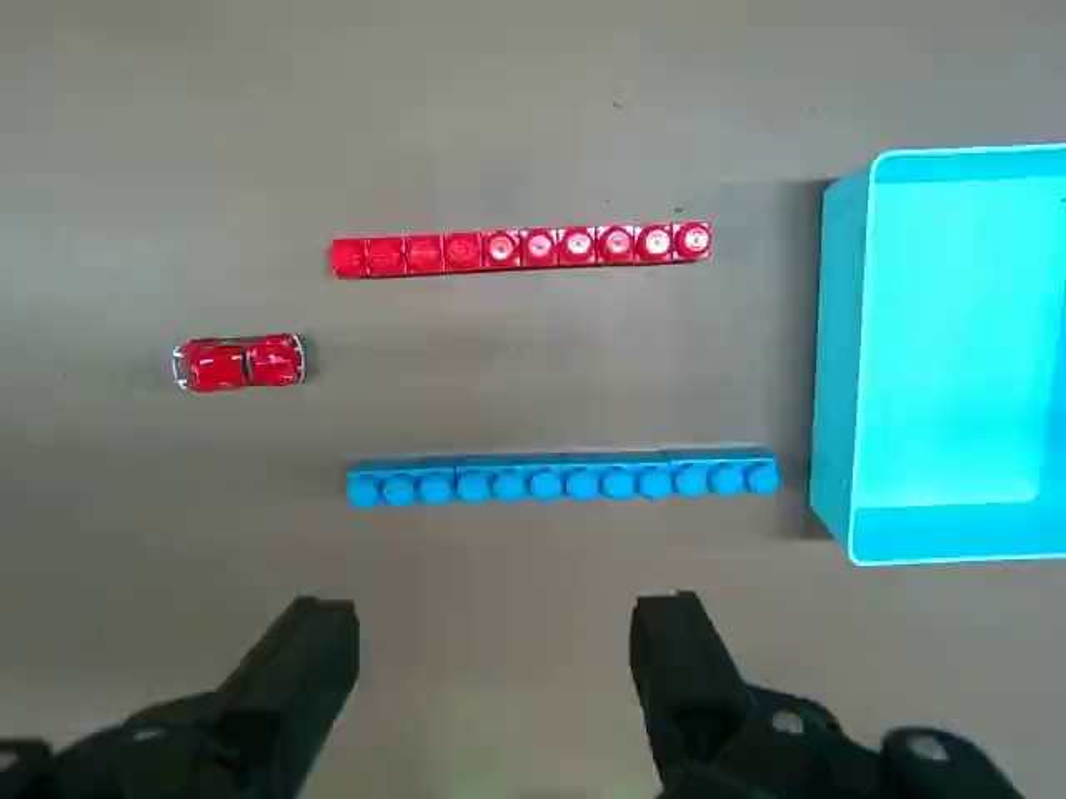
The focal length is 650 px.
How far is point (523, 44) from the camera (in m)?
0.531
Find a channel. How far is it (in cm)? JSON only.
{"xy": [550, 363], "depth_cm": 58.4}
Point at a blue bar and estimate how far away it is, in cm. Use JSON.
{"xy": [560, 481], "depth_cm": 56.7}
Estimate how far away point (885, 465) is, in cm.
60.3
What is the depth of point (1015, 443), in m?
0.600
